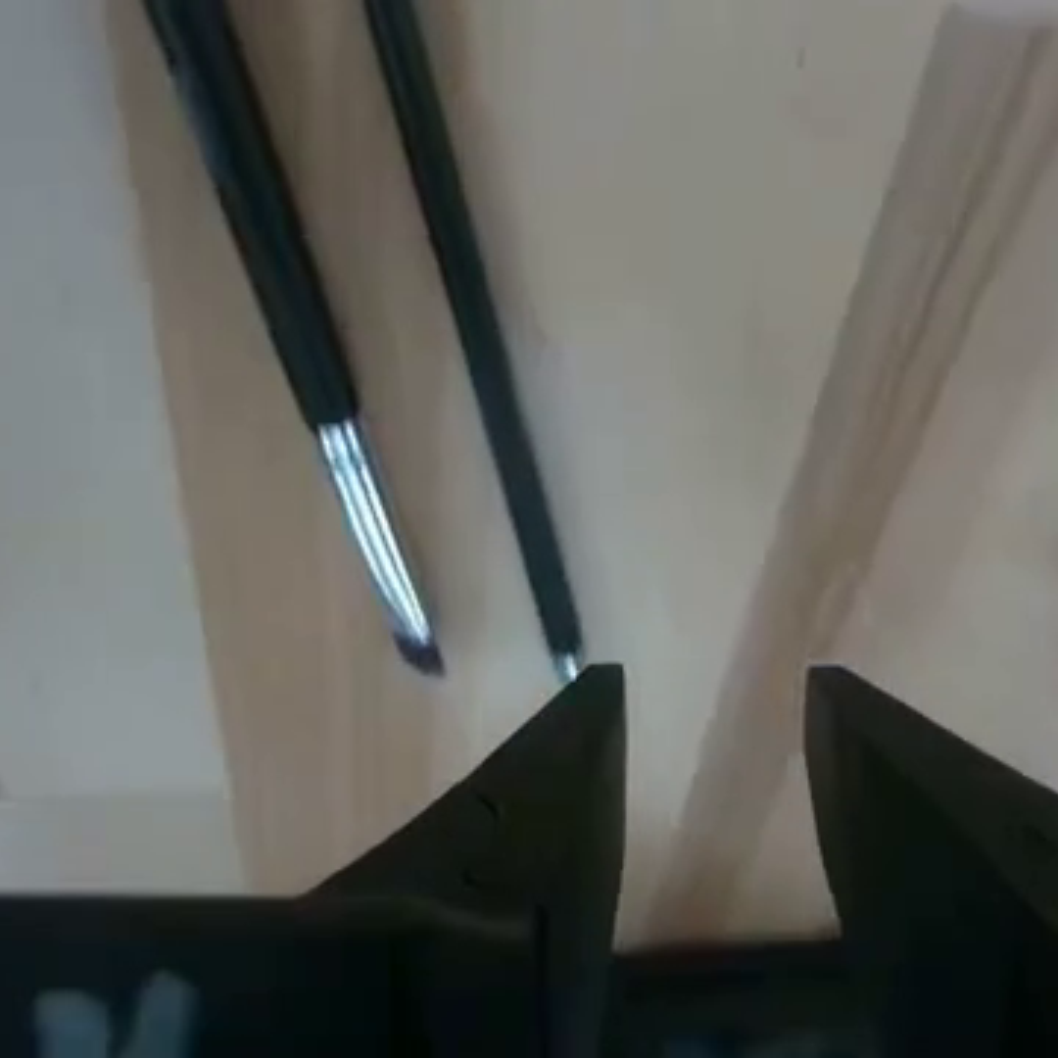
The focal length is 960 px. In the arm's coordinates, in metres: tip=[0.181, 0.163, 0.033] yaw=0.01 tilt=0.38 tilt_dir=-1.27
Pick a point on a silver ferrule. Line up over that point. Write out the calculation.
Silver ferrule: at (339, 439)
Going straight down, the gripper lands at: (664, 470)
Offset right in the picture ≈ -0.044 m
Offset up in the picture ≈ 0.012 m
Picture right, in the arm's axes = (cos(yaw), sin(yaw)) = (cos(0.01), sin(0.01)) = (1.000, 0.010)
Picture up, in the arm's axes = (-sin(yaw), cos(yaw)) = (-0.010, 1.000)
Move = offset right × picture right + offset up × picture up = -0.044 × (1.000, 0.010) + 0.012 × (-0.010, 1.000) = (-0.044, 0.012) m
Target = tip + move = (0.181, 0.163) + (-0.044, 0.012) = (0.137, 0.175) m
Distance to move = √((-0.044)² + 0.012²) = 0.046 m
Lined up before the move (within 0.02 m)? 0.046 ≥ 0.02, so no
